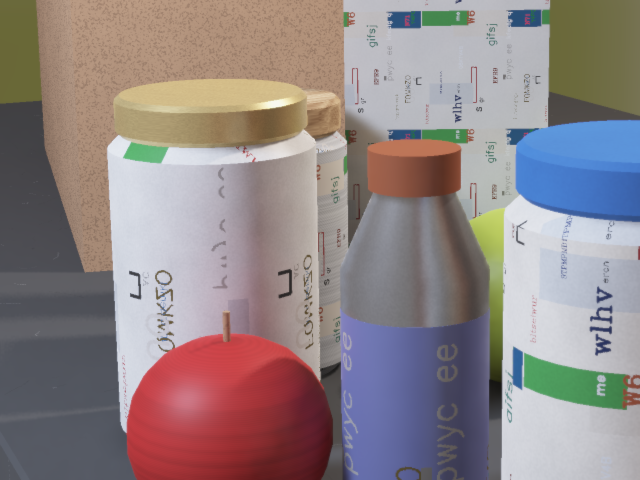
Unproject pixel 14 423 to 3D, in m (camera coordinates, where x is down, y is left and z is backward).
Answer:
(0.074, 0.123, -0.655)

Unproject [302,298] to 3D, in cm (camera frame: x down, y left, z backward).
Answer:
(2.2, 0.7, -60.8)

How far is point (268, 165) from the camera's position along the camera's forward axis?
0.584m

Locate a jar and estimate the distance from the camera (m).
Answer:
[212, 219], 0.581 m

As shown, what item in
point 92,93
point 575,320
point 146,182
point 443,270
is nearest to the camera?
point 575,320

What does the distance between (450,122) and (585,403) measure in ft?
1.037

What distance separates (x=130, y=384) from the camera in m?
0.614

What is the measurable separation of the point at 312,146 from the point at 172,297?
0.253 feet

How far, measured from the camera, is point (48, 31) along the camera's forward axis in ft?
3.533

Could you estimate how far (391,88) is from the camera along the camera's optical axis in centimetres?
71.6

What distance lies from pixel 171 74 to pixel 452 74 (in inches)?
8.18

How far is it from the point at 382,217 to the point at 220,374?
0.240 feet

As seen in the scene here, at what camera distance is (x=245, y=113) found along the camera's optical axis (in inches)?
22.78

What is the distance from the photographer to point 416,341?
0.510 m

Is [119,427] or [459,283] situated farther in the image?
[119,427]

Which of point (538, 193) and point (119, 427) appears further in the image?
point (119, 427)

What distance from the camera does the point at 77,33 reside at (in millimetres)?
853

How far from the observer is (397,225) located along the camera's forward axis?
1.673 feet
